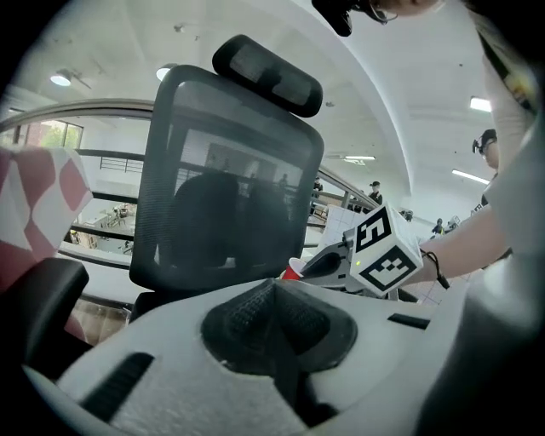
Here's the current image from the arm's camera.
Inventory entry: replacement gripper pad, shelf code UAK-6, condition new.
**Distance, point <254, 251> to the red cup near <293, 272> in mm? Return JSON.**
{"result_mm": 149}

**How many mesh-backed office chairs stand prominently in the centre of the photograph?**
One chair

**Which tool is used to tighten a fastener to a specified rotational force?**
A torque wrench

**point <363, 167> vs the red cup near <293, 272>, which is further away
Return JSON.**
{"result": "point <363, 167>"}

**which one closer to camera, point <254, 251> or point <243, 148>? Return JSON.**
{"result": "point <243, 148>"}

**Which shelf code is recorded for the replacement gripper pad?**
UAK-6

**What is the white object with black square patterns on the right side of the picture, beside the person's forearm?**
It is a cube bearing black-and-white fiducial markers.

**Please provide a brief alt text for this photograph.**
A wide-angle wrist-camera view shows a gripper in front of a dark office chair inside a bright, white-walled building.

